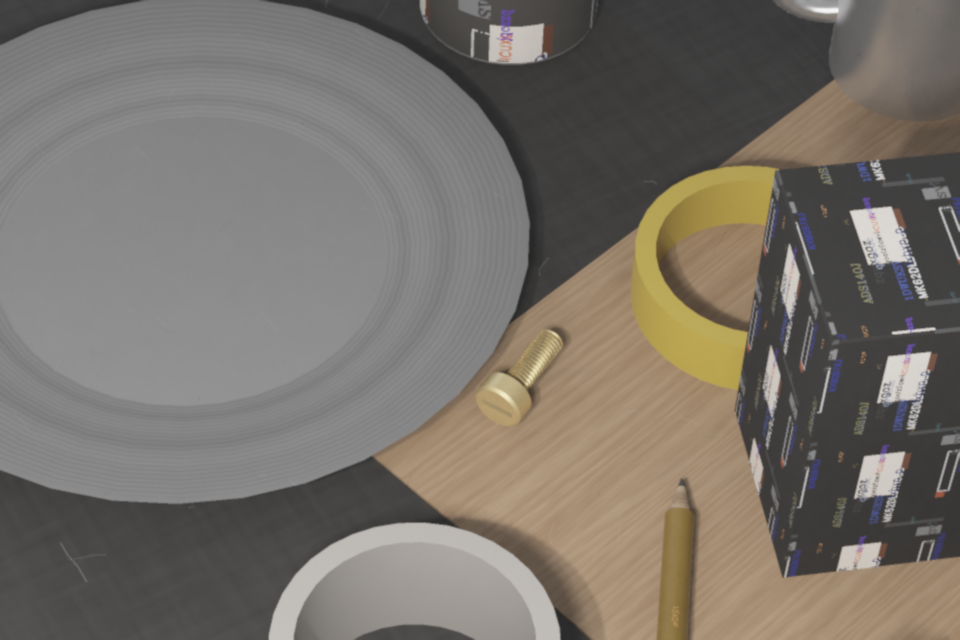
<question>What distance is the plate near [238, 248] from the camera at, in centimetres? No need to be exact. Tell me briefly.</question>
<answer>Approximately 93 centimetres.</answer>
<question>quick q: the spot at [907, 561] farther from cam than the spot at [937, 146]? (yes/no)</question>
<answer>No</answer>
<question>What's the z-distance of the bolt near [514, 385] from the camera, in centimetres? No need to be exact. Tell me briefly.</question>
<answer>It's roughly 87 centimetres from the lens.</answer>
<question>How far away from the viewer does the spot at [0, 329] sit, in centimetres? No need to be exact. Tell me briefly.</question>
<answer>90 centimetres.</answer>
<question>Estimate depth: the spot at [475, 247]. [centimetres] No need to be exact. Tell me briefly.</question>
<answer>Roughly 92 centimetres from the viewpoint.</answer>
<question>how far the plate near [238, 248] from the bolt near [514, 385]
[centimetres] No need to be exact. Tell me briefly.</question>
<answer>My estimate is 13 centimetres.</answer>
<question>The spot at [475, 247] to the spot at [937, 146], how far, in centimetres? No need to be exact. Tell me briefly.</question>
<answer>Around 20 centimetres.</answer>
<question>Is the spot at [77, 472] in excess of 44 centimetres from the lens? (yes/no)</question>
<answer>Yes</answer>
